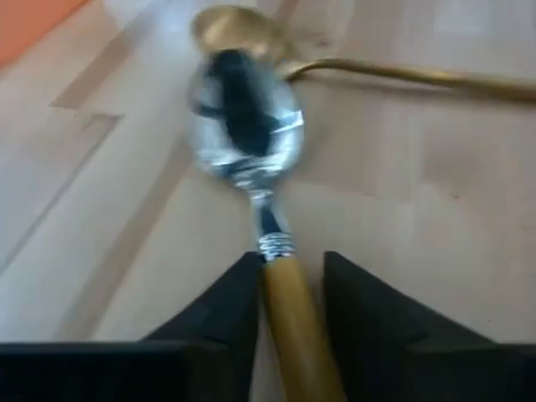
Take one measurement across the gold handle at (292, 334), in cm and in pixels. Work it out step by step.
True size ≈ 1.2 cm
Edge pixels: (275, 340), (322, 326)
Size in pixels = √((322 − 275)² + (340 − 326)²) = 49 px
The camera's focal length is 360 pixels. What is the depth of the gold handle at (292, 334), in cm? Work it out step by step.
Distance = focal length × true size / size in pixels = 360 × 1.2 / 49 = 8.8 cm
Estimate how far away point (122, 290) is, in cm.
10.9
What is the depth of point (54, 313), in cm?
10.7
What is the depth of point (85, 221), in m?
0.125
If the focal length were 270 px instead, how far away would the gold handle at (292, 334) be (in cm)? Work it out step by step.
Distance = focal length × true size / size in pixels = 270 × 1.2 / 49 = 6.6 cm
